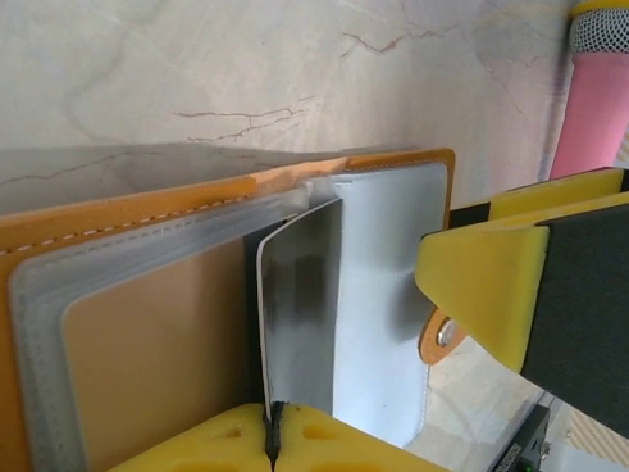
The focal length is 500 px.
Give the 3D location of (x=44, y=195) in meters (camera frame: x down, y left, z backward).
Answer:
(-0.006, 0.039, -0.069)

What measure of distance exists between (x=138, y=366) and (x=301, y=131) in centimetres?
6.3

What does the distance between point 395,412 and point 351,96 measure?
0.326 feet

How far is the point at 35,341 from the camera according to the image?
0.211 ft

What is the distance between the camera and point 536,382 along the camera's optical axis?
121mm

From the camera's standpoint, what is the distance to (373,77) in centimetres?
13.6

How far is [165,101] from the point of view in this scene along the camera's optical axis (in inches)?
3.30

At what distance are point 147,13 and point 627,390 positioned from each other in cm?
12.1

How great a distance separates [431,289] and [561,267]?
3.6cm

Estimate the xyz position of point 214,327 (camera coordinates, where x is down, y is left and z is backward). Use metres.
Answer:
(0.017, 0.019, -0.093)

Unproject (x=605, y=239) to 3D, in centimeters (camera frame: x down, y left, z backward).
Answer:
(0.1, -6.0, -10.9)

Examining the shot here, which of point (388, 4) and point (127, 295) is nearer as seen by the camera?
point (127, 295)

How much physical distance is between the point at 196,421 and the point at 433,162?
10.6 centimetres

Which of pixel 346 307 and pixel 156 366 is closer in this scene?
pixel 156 366

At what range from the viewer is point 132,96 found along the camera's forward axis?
0.078m

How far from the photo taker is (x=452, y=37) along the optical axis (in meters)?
0.171

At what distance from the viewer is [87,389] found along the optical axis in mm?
71

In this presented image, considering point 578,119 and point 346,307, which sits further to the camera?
point 578,119

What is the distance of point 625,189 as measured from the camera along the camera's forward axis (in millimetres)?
163

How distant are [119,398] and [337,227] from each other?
0.208ft

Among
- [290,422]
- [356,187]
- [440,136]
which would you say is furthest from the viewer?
[440,136]

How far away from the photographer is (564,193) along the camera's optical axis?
0.558 ft

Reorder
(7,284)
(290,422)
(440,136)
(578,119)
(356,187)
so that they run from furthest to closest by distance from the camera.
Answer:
(578,119) → (440,136) → (356,187) → (290,422) → (7,284)
